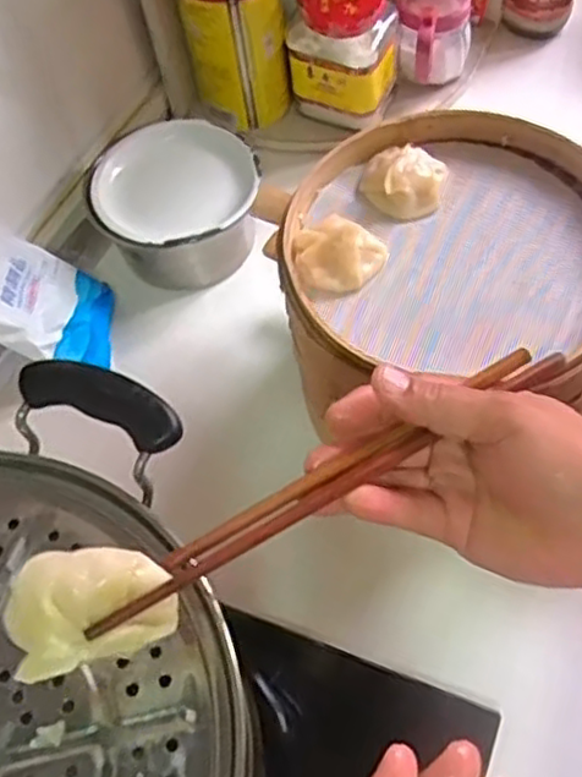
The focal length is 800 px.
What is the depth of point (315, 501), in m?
0.35
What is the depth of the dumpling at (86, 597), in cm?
32.1
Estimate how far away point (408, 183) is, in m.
0.59
